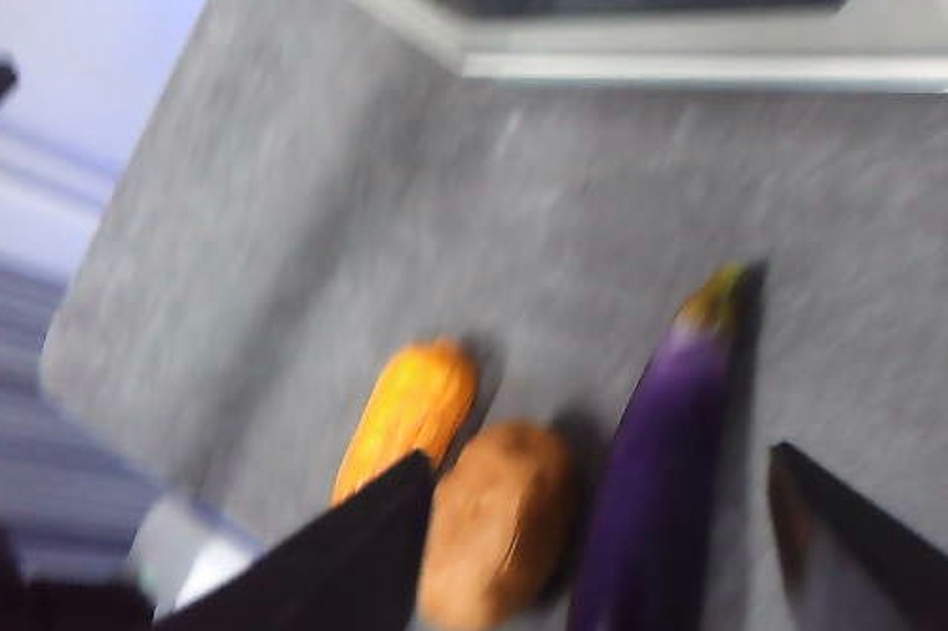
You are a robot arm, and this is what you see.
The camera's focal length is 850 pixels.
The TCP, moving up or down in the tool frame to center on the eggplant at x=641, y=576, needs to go 15 centimetres down.
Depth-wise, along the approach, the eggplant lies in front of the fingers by 15 centimetres.
